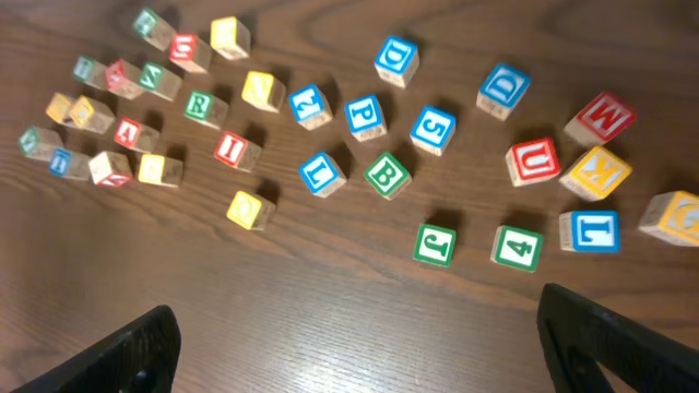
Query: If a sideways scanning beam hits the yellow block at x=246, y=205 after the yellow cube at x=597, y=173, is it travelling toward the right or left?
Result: left
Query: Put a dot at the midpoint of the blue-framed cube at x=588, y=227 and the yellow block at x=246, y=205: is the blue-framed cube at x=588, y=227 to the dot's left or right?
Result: right
